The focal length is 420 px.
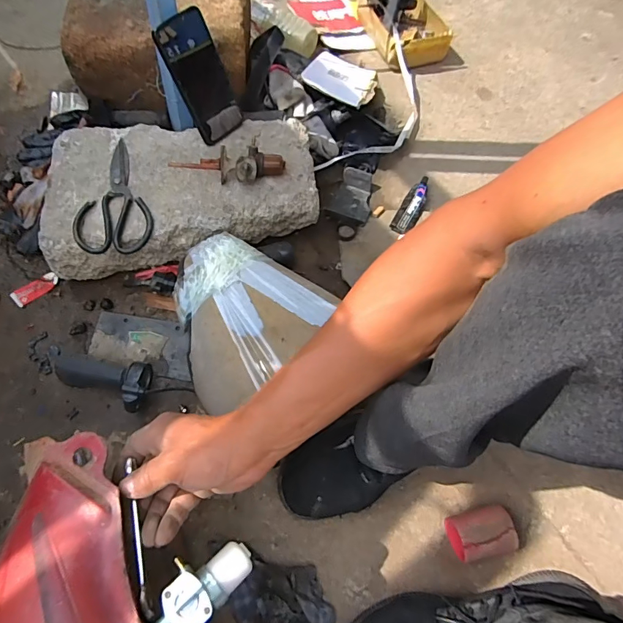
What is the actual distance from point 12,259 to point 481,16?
1.19 meters

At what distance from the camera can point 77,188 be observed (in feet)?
1.98

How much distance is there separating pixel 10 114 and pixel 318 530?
36.18 inches

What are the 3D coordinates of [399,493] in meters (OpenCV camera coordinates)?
(0.116, 0.245, 0.579)

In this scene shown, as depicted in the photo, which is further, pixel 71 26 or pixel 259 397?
pixel 71 26

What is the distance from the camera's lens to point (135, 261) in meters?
0.63

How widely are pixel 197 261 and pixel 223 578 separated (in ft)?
1.19

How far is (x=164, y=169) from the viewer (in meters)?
0.64

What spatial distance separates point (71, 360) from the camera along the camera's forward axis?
562mm

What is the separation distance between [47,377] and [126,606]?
39.8cm

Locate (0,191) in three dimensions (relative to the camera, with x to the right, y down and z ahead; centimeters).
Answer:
(-54.7, -21.1, 69.1)

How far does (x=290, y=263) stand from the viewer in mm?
685

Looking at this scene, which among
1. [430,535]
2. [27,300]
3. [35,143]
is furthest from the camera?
[35,143]

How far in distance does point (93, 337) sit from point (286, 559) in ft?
1.36

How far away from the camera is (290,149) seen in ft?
2.26

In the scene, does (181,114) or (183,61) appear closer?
(183,61)

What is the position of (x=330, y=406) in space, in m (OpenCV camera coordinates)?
(0.014, 0.080, 0.359)

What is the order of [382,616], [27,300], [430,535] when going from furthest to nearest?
[27,300]
[430,535]
[382,616]

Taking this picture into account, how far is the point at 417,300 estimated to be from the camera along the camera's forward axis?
346mm

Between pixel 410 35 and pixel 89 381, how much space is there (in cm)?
97.5

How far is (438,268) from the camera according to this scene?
1.127 ft

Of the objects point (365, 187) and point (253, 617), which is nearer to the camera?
point (253, 617)

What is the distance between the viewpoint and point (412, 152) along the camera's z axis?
854 millimetres
